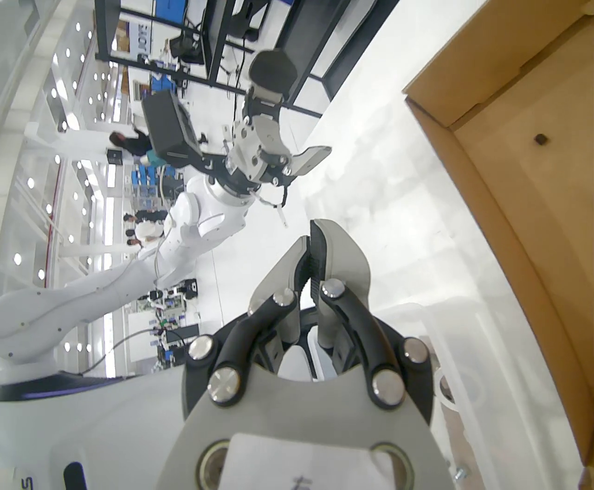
Distance from point x=408, y=154 to point x=448, y=391, in millimetres?
Answer:
Close to 288 mm.
Distance from point x=326, y=261 to point x=520, y=138, in millimetres?
Answer:
Close to 214 mm.
Distance from point x=324, y=153 to point x=469, y=438, in millimetres?
Answer:
Close to 345 mm.
